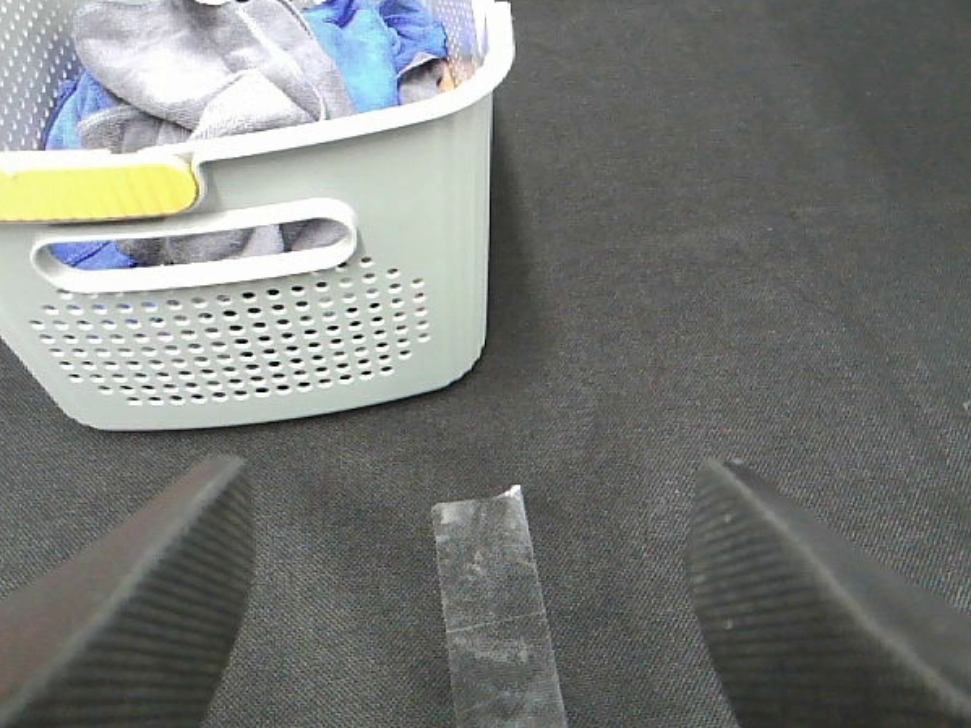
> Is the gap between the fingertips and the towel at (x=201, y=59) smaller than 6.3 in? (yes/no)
No
